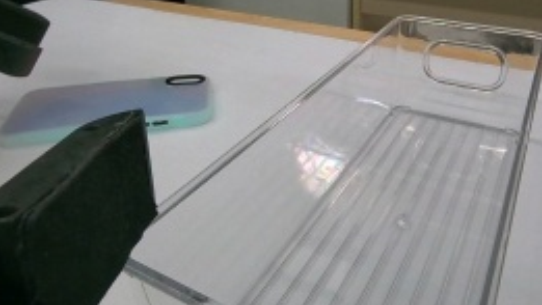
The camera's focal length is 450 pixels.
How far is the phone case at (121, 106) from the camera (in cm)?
33.1
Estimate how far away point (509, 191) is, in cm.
14.5
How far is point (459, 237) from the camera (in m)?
0.226
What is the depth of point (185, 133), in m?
0.323
